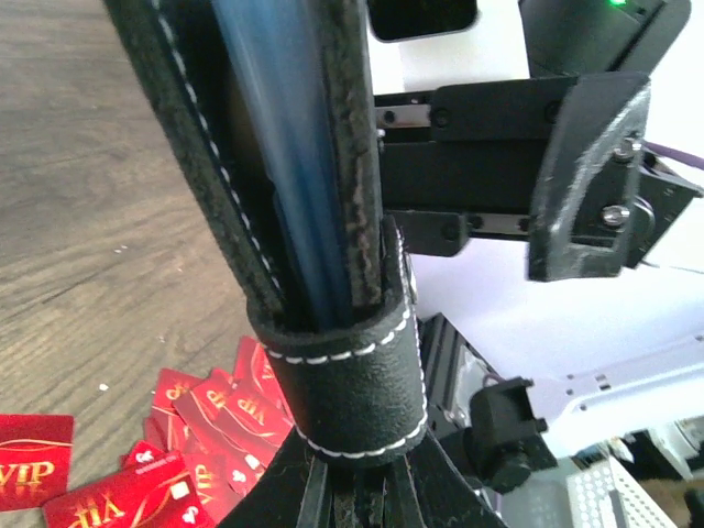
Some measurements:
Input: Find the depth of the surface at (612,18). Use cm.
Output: about 19.2 cm
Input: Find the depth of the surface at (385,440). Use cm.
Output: about 6.6 cm
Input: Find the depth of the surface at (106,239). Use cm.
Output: about 37.8 cm
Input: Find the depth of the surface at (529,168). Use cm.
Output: about 16.1 cm
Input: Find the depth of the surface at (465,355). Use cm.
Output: about 73.2 cm
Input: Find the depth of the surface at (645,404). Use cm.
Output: about 36.3 cm
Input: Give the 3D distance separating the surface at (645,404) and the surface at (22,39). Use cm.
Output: about 70.5 cm
